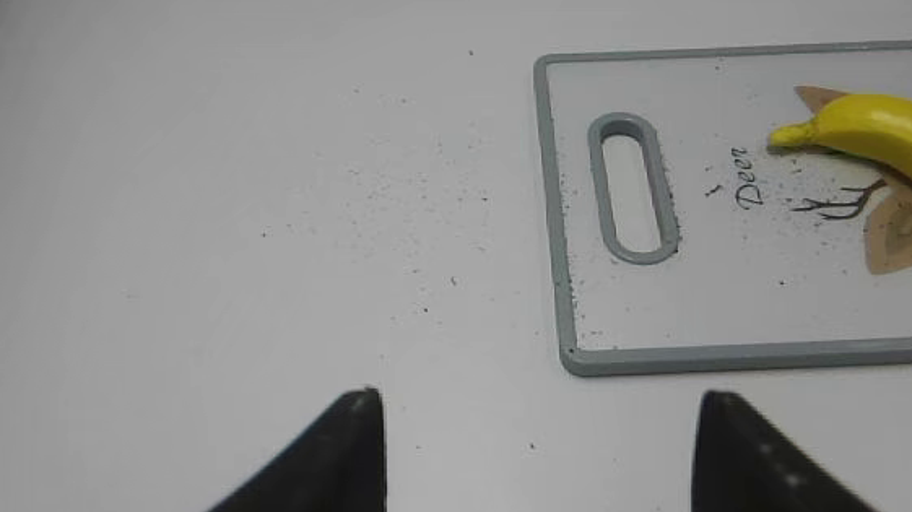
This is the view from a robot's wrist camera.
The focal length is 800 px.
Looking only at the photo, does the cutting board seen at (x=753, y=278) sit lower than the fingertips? No.
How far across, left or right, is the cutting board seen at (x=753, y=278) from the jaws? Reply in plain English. 111 mm right to line up with the cutting board.
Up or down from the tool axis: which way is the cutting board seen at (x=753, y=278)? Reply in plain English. For pointing at the cutting board seen at (x=753, y=278), the required vertical shift in the gripper's frame is down.
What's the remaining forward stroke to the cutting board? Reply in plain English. 270 mm in the pointing direction.
